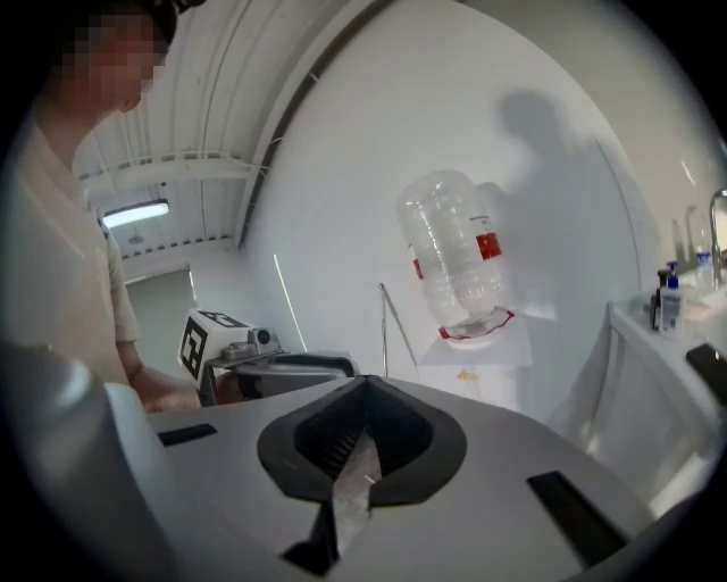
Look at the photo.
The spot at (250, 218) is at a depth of 2.203 metres.
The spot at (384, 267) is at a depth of 0.830 metres.
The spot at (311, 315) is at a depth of 1.479 metres.
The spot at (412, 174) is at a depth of 0.612 metres.
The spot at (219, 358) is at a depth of 0.126 metres.
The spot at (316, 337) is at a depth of 1.524 metres.
